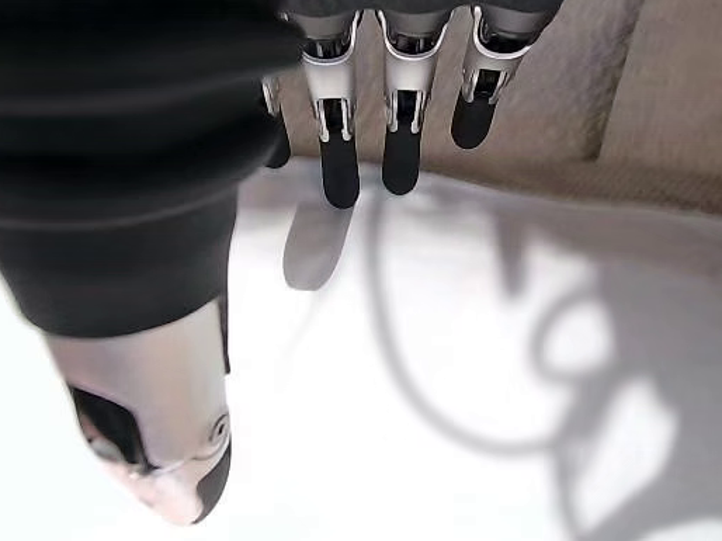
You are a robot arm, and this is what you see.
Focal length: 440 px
> Which has the larger depth value, the spot at (691,85) or the spot at (703,510)? Format: JSON
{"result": "spot at (691,85)"}
> Work out whether the spot at (570,447) or the spot at (151,489) is the more distant one. Format: JSON
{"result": "spot at (570,447)"}
> Tell me how far it is between the spot at (570,447) and the spot at (703,510). Report lengths in centimeters. A rough figure will do. Format: JSON
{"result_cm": 4}
